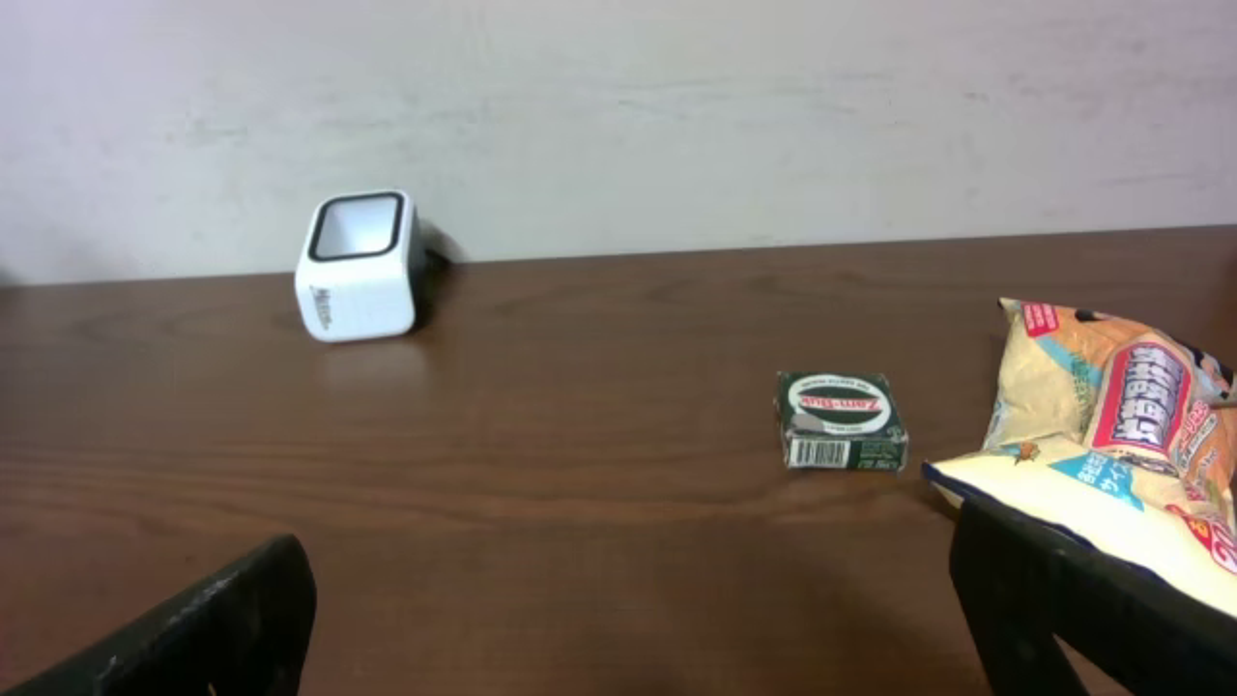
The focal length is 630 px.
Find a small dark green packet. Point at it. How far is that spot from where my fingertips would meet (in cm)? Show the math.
Where the fingertips would meet: pixel (611, 575), depth ≈ 9.5 cm
Small dark green packet: pixel (845, 424), depth ≈ 34.0 cm
Ahead = object depth - fingertip depth = 34.0 - 9.5 = 24.5 cm
Right of the fingertips ≈ 12.7 cm
Down from the fingertips ≈ 0.8 cm
Total distance = √(ahead² + right² + down²) = √(24.5² + 12.7² + 0.8²) = 27.6 cm
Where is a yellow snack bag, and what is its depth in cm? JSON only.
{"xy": [1121, 455], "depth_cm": 26.4}
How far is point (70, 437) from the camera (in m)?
0.42
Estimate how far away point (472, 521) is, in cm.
33.3
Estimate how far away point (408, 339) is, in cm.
50.3
